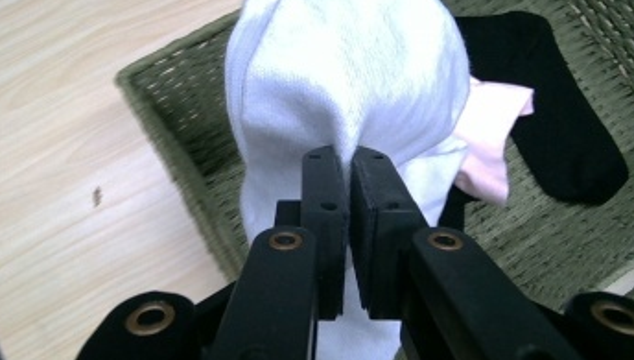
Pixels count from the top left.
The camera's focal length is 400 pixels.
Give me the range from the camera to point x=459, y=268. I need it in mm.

Approx. 68 mm

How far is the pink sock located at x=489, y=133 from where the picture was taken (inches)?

Approx. 12.9 in

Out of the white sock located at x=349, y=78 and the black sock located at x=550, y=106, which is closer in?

The white sock

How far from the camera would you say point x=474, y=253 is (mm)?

Approx. 72 mm

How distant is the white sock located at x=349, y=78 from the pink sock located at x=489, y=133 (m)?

Approx. 0.250 m

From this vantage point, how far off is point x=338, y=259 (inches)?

Approx. 3.3 in

